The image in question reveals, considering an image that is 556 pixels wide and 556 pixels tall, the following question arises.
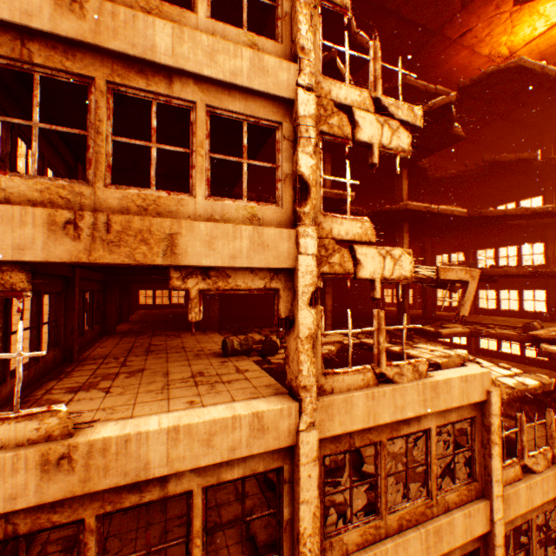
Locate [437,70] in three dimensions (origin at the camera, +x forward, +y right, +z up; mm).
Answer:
(16172, 9274, 12053)

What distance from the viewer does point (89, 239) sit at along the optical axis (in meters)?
3.72

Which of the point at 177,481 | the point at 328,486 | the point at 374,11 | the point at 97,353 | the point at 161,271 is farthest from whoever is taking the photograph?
the point at 374,11

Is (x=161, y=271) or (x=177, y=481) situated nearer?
(x=177, y=481)

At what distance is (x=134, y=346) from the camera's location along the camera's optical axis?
32.2 feet

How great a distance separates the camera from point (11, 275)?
351cm

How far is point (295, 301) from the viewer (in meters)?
4.84

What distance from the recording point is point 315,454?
4789 millimetres

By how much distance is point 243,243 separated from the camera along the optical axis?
14.8ft

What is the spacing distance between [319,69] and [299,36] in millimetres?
646

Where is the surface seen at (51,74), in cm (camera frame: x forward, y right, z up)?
(377, -307, 277)

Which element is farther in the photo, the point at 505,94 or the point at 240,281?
the point at 505,94

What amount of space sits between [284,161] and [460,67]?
710 inches

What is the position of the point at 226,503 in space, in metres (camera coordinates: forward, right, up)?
(6.53, -1.21, -5.29)

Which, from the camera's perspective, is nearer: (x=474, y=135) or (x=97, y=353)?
(x=97, y=353)

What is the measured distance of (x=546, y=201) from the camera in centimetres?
1733

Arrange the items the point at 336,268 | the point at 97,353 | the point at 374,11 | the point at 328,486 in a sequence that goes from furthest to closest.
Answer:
1. the point at 374,11
2. the point at 97,353
3. the point at 328,486
4. the point at 336,268

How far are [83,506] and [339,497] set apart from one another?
15.6 ft

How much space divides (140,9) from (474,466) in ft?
36.7

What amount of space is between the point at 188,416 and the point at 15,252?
320 centimetres

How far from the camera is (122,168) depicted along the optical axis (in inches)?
329

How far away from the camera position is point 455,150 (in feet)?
63.9

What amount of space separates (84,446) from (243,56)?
6.27 m
